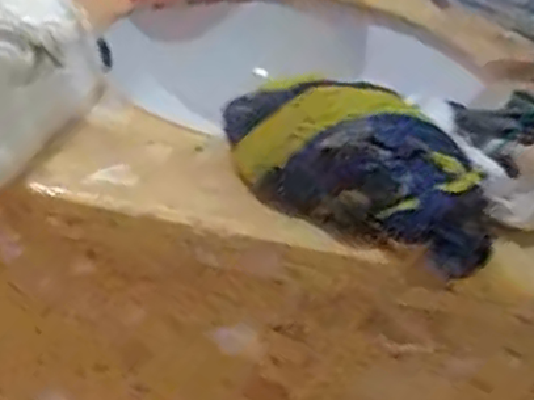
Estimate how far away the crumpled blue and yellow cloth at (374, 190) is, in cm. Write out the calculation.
Opposite edges: (221, 112), (491, 228)
Physical size ≈ 15.3 cm
Size in the image = √((491 - 221)² + (228 - 112)²) = 294 px
Focal length ≈ 840 px
Depth = focal length · physical size / size in the image = 840 · 15.3 / 294 = 43.7 cm
